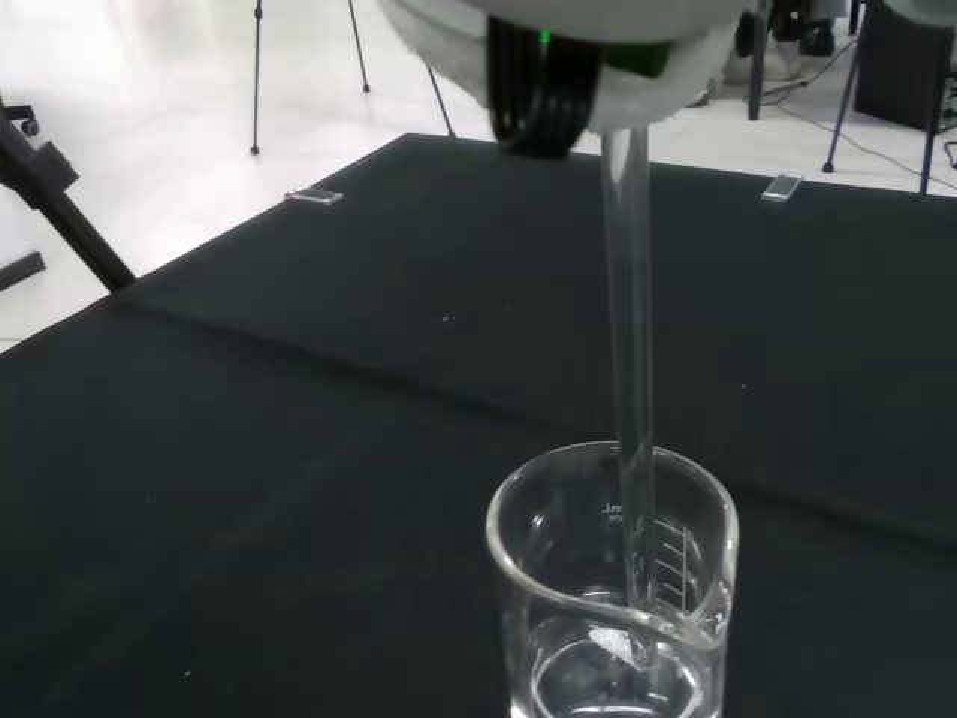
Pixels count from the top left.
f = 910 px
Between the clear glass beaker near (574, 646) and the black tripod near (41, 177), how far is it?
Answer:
~0.506 meters
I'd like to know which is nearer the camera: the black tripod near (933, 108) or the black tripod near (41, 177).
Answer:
the black tripod near (41, 177)
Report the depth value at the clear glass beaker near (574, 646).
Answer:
~0.251 meters
